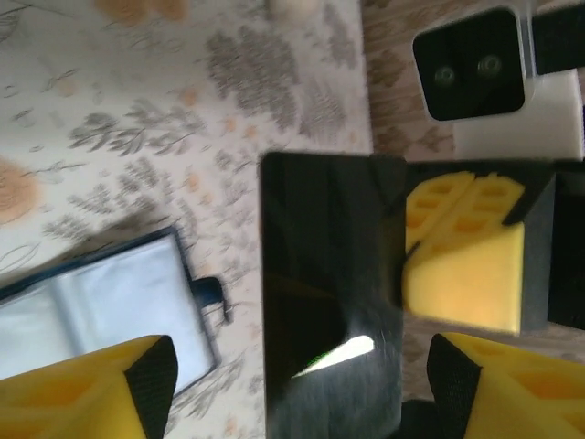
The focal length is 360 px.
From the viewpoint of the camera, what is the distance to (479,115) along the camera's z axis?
154mm

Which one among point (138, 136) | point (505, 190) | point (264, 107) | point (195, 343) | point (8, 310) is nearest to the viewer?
point (505, 190)

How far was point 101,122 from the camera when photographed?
0.672 feet

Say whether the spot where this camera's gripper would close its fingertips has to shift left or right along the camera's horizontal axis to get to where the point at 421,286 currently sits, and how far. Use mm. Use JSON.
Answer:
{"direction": "right", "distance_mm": 35}

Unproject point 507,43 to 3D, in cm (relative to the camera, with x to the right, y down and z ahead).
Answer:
(8.0, -6.7, 13.3)

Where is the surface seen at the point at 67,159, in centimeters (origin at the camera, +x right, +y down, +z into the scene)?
(-12.2, -3.2, 18.8)

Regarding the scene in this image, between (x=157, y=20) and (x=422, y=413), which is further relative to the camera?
(x=422, y=413)

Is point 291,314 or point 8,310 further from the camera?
point 8,310

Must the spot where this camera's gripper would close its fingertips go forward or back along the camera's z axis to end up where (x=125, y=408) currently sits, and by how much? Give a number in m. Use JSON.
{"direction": "back", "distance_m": 0.025}

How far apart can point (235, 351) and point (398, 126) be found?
0.53m

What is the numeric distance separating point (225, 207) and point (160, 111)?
0.09m

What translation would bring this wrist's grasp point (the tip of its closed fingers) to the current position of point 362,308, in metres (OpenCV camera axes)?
(0.016, -0.010, 0.003)

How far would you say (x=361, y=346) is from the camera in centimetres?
9.7

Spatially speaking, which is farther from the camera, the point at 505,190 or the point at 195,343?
the point at 195,343

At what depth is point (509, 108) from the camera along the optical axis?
0.14m

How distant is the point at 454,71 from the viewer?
15.0cm

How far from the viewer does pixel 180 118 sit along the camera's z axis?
0.26 m

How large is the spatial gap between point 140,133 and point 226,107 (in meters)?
0.09

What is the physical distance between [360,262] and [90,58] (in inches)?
7.83

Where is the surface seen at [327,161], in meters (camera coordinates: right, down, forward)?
(0.008, -0.014, 0.084)

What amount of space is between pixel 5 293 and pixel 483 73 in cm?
22.7

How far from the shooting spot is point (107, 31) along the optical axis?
0.686 ft

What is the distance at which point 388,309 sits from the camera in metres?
0.10

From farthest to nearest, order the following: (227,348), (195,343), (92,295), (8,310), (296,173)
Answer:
(227,348) > (195,343) > (92,295) > (8,310) > (296,173)

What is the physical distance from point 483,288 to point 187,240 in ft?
0.67

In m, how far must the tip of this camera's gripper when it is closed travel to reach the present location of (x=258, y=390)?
0.27

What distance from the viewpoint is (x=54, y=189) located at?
7.17 inches
